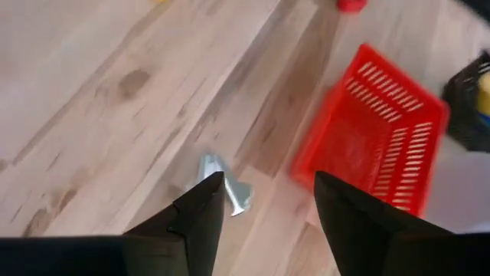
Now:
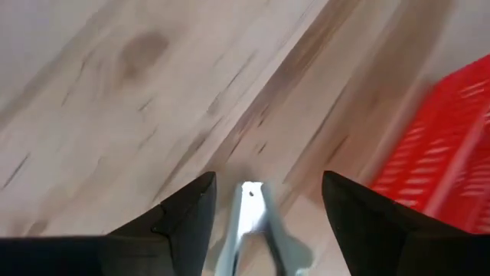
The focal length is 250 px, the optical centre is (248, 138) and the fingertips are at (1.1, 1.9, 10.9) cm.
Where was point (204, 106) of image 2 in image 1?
[175, 112]
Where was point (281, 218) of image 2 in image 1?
[235, 179]
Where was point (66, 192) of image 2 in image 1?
[87, 171]
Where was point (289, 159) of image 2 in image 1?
[236, 141]
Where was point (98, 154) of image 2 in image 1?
[107, 146]
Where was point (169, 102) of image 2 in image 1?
[152, 112]
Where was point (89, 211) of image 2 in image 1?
[104, 182]
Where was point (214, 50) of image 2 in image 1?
[179, 78]
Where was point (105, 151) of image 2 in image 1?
[112, 144]
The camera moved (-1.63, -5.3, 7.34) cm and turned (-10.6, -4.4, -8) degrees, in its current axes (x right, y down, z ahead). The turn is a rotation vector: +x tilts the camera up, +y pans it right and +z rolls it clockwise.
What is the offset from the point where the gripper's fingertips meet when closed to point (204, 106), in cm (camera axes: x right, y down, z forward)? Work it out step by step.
Match in image 1: (175, 112)
Lens distortion: small
With the camera's turn undone = (175, 112) rotated by (10.6, 4.4, 8) degrees = (201, 56)
Parallax in y = 56 − 106 = -50 px
Pixels from centre = 56 − 138 = -82 px
Depth = (focal length × move down − pixels from centre × move ahead) ÷ parallax = (250 × (-5.3) − (-82) × 7.34) ÷ (-50) = (-1325 − (-601.88)) ÷ (-50) = -723.12 ÷ (-50) = 14.5 cm
Right of the camera = (x − centre x) × depth ÷ focal length = (204 − 248) × 14.5 ÷ 250 = -2.6 cm
Down from the camera = (y − centre y) × depth ÷ focal length = (106 − 138) × 14.5 ÷ 250 = -1.9 cm
From the fingertips = (right, down, depth) − fingertips = (-2.6, -1.9, 14.5) − (1.1, 1.9, 10.9) = (-3.7, -3.8, 3.6) cm
Between the fingers? no
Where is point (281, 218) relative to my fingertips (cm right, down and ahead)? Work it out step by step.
Match in image 1: (235, 179)
Lens distortion: small
With the camera's turn undone = (235, 179) rotated by (10.6, 4.4, 8) degrees = (252, 132)
Parallax in y = 132 − 218 = -86 px
Pixels from centre = 132 − 138 = -6 px
Depth = (focal length × move down − pixels from centre × move ahead) ÷ parallax = (250 × (-5.3) − (-6) × 7.34) ÷ (-86) = (-1325 − (-44.04)) ÷ (-86) = -1280.96 ÷ (-86) = 14.9 cm
Right of the camera = (x − centre x) × depth ÷ focal length = (281 − 248) × 14.9 ÷ 250 = 2.0 cm
Down from the camera = (y − centre y) × depth ÷ focal length = (218 − 138) × 14.9 ÷ 250 = 4.8 cm
From the fingertips = (right, down, depth) − fingertips = (2.0, 4.8, 14.9) − (1.1, 1.9, 10.9) = (0.9, 2.9, 4.0) cm
Between the fingers? no
